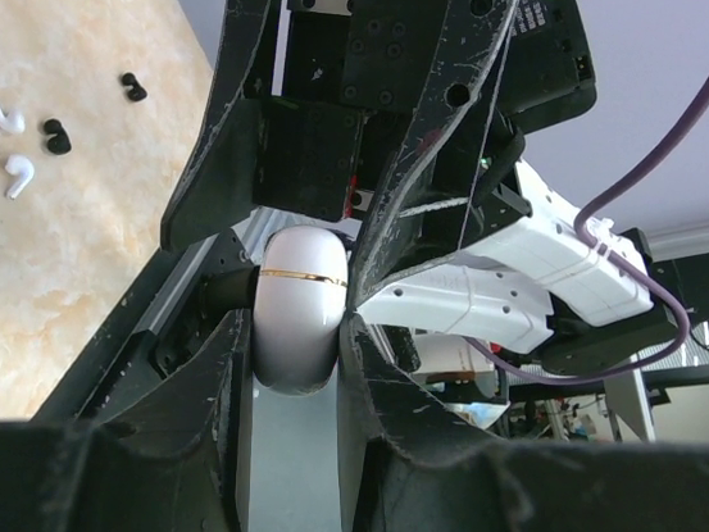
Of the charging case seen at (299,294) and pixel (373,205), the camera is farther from pixel (373,205).
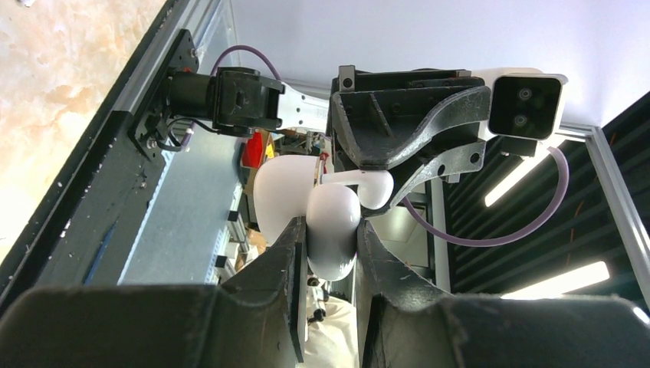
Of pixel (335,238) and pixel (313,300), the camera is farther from pixel (313,300).
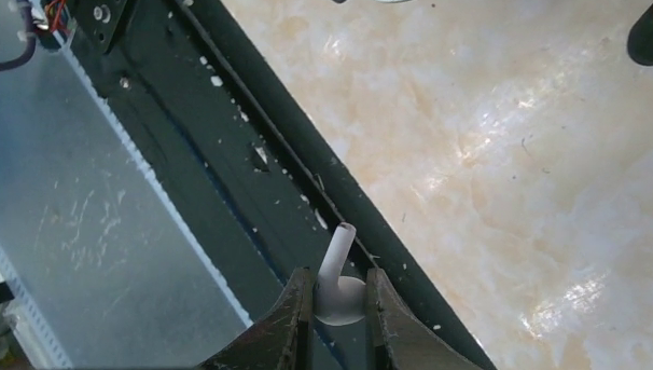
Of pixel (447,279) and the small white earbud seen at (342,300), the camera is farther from pixel (447,279).
